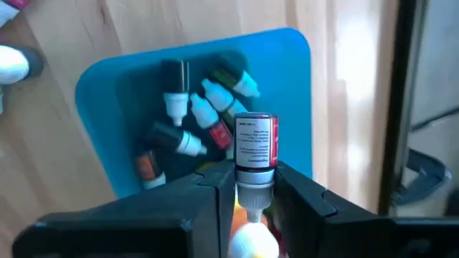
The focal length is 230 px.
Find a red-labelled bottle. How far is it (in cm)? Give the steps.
Location: (209, 121)
Opposite edges: (191, 95), (228, 147)
Size in pixels = sqrt((228 - 191)^2 + (147 - 95)^2) = 64 px
Actual size ≈ 4.7 cm
Depth = focal length * actual size / size in pixels = 230 * 4.7 / 64 = 16.9 cm
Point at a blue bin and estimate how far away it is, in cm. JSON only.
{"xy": [118, 95], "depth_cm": 15.9}
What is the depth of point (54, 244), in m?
0.035
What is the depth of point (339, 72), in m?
0.237
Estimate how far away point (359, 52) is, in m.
0.240
